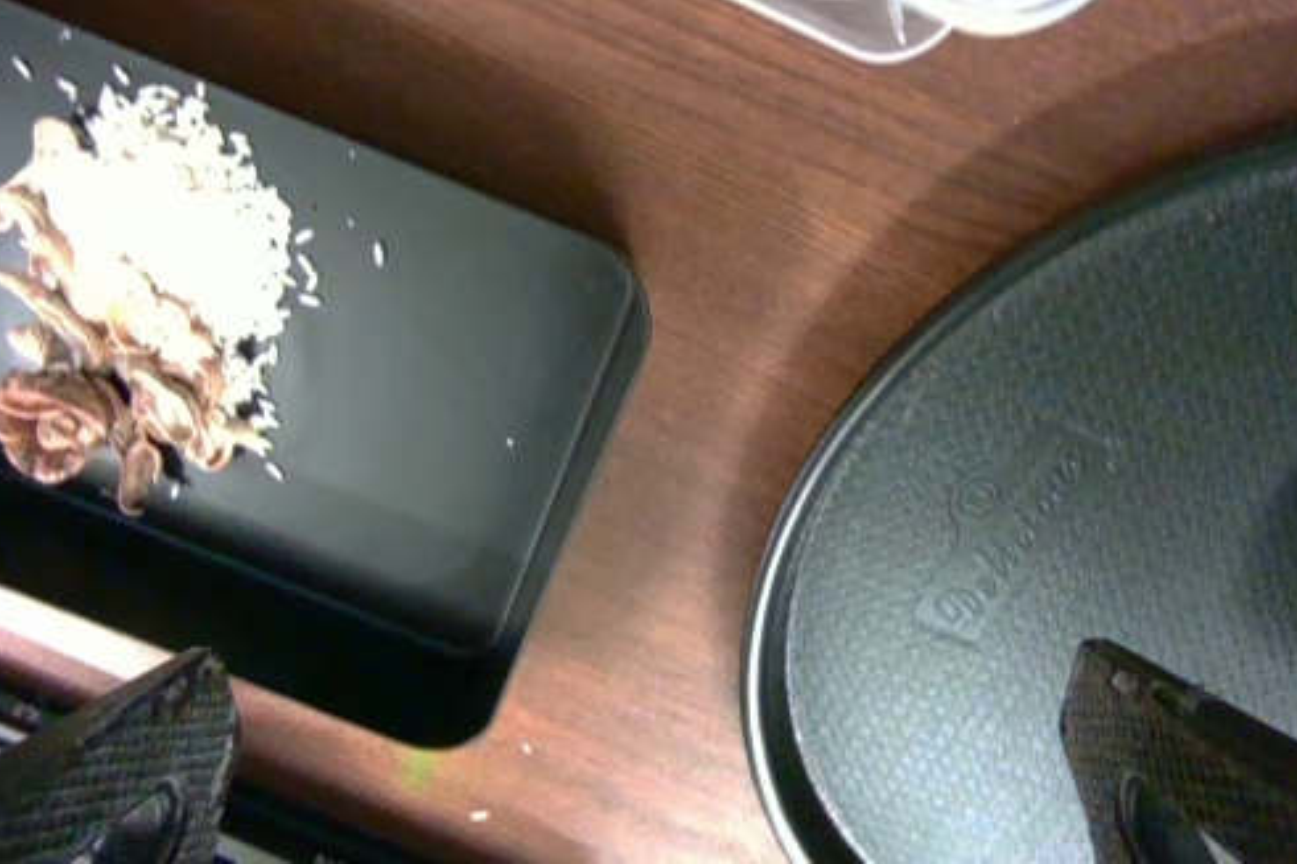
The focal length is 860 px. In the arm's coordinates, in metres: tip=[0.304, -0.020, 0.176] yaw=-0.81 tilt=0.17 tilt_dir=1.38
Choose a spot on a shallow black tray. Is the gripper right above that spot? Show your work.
Shallow black tray: at (352, 574)
Spot straight below the gripper: (713, 314)
Error right in the picture ~ -0.130 m
Error up in the picture ~ -0.102 m
Picture right, in the arm's axes = (cos(yaw), sin(yaw)) = (cos(-0.81), sin(-0.81)) = (0.689, -0.724)
Picture up, in the arm's axes = (-sin(yaw), cos(yaw)) = (0.724, 0.689)
Move = error right * picture right + error up * picture up = -0.130 * (0.689, -0.724) + (-0.102) * (0.724, 0.689) = (-0.163, 0.024) m
New position = tip + move = (0.304, -0.020) + (-0.163, 0.024) = (0.141, 0.004) m
Length of the move = sqrt((-0.163)**2 + 0.024**2) = 0.165 m
Lined up (within 0.02 m)? 0.165 >= 0.02, so no
